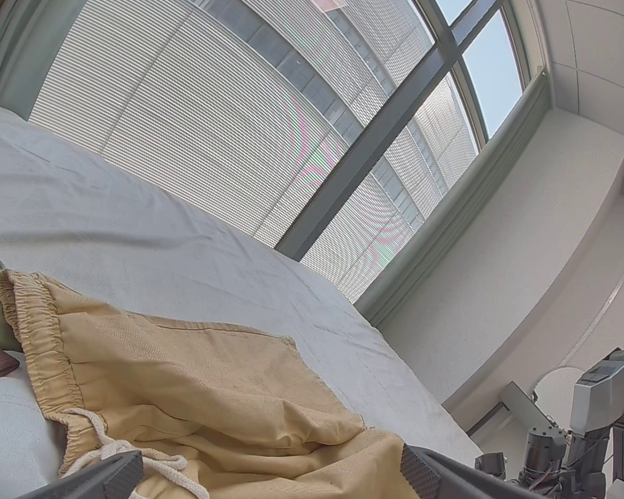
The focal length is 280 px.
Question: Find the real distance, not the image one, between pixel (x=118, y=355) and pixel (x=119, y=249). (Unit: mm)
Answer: 302 millimetres.

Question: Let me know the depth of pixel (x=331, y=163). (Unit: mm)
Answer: 1435 millimetres.

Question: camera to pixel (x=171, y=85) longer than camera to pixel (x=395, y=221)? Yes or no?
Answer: No.

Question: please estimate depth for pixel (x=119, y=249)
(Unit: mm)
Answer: 375 millimetres.

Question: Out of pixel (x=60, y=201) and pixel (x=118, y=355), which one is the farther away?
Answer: Pixel (x=60, y=201).

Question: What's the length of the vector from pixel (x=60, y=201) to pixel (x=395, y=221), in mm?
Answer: 1769 millimetres.

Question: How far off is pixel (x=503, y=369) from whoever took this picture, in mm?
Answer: 1813 millimetres.

